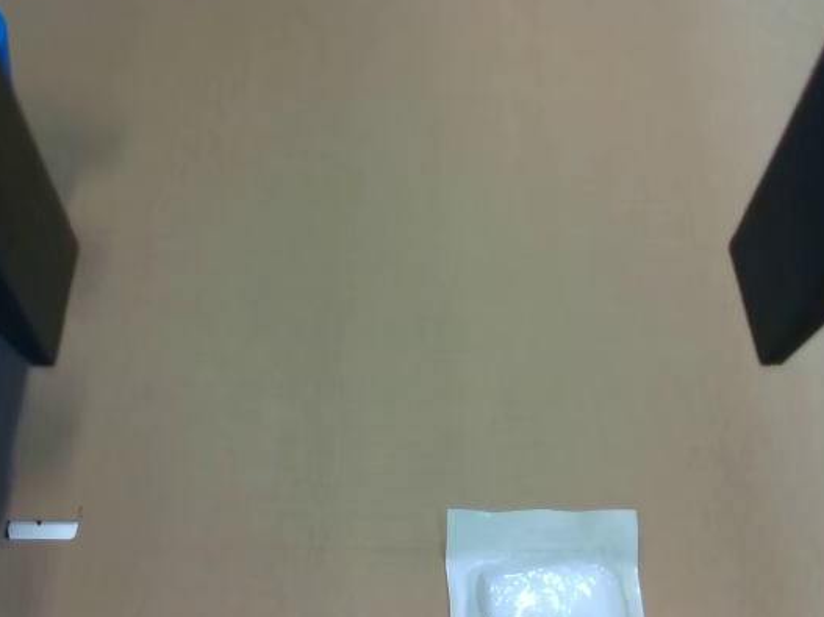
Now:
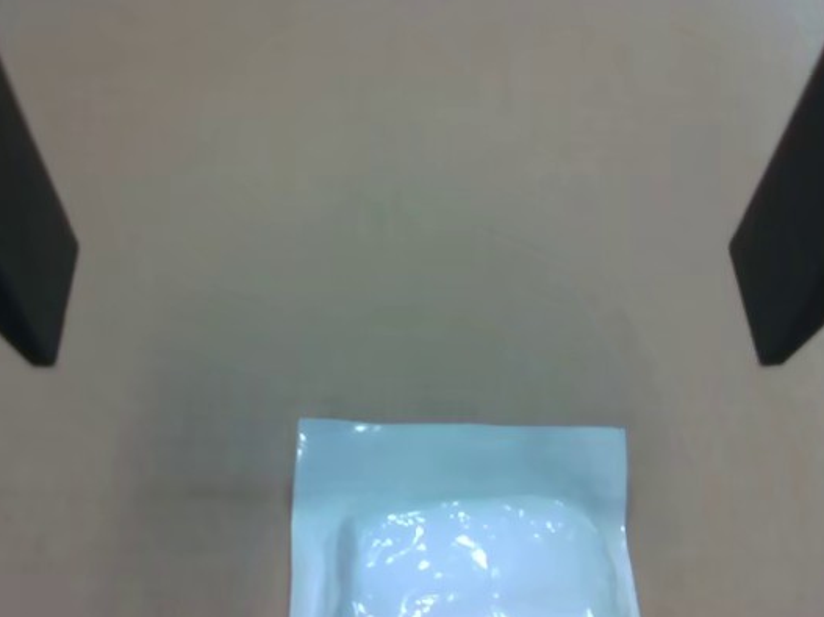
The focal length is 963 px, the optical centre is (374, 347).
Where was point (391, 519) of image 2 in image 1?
[507, 577]
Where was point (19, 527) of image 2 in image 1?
[296, 571]
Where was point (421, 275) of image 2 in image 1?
[512, 401]
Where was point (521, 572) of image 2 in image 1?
[577, 607]
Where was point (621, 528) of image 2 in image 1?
[634, 569]
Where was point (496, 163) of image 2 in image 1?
[558, 314]
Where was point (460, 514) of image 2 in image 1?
[544, 575]
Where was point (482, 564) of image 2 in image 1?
[556, 603]
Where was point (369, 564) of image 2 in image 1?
[497, 603]
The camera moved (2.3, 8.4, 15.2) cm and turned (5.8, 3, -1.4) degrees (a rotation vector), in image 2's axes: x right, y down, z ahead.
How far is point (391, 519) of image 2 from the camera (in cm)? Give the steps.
Match in image 1: (507, 577)
Lens distortion: small
Corrected for the turn = (507, 577) rotated by (-5.8, -3, 1.4) degrees = (452, 684)
Shift in y = 684 - 519 = 165 px
Pixels from centre = 684 - 347 = 337 px
Depth = (focal length * move down - pixels from centre * move ahead) / shift = (963 * 8.4 - 337 * 15.2) / 165 = (8089.2 - 5122.4) / 165 = 2966.8 / 165 = 18.0 cm
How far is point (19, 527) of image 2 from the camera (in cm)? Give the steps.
Match in image 1: (296, 571)
Lens distortion: small
Corrected for the turn = (296, 571) rotated by (-5.8, -3, 1.4) degrees = (235, 676)
Shift in x = 235 - 19 = 216 px
Pixels from centre = 235 - 374 = -139 px
Depth = (focal length * move right - pixels from centre * move ahead) / shift = (963 * 2.3 - (-139) * 15.2) / 216 = (2214.9 - (-2112.8)) / 216 = 4327.7 / 216 = 20.0 cm
